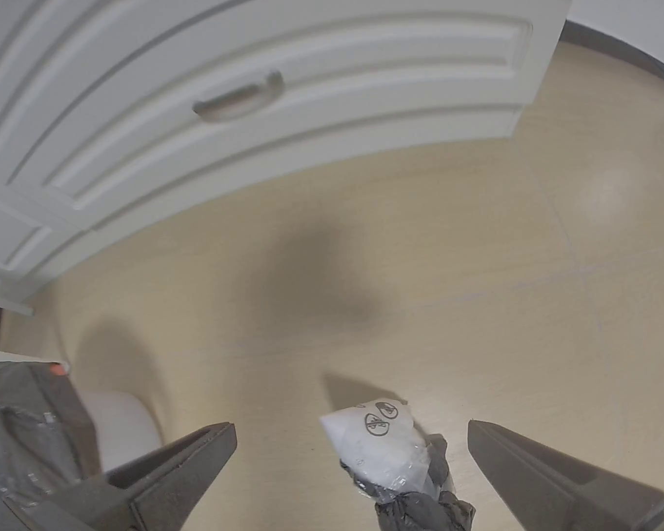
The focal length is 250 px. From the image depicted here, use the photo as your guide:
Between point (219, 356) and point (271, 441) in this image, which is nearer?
point (271, 441)

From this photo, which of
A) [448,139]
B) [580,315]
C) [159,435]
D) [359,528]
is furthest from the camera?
[448,139]

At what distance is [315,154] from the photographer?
1.260 feet

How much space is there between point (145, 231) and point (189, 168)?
7.89 inches

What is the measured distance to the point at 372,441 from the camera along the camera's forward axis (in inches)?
7.29

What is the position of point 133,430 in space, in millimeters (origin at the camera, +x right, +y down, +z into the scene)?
(-286, 219, 255)

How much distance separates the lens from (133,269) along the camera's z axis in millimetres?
413

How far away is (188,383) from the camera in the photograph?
311mm

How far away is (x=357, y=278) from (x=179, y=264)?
0.978ft

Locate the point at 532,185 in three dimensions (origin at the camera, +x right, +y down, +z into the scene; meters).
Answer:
(0.315, -0.138, 0.331)

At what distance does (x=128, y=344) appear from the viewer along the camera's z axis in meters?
0.36

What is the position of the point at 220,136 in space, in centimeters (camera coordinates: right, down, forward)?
(-14.8, -17.4, 30.9)

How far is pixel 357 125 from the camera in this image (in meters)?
0.34

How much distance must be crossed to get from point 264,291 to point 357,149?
10.21 inches

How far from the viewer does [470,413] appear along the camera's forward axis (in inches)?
9.13

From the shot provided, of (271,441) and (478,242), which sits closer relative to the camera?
(271,441)

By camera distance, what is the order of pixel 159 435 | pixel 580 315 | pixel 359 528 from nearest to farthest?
pixel 359 528 → pixel 580 315 → pixel 159 435

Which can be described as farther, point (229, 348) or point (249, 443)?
point (229, 348)

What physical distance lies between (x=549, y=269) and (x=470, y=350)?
166 millimetres

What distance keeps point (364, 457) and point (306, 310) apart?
0.613 ft

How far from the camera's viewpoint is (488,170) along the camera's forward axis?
353mm

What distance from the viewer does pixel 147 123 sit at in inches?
10.17

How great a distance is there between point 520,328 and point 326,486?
0.31 m
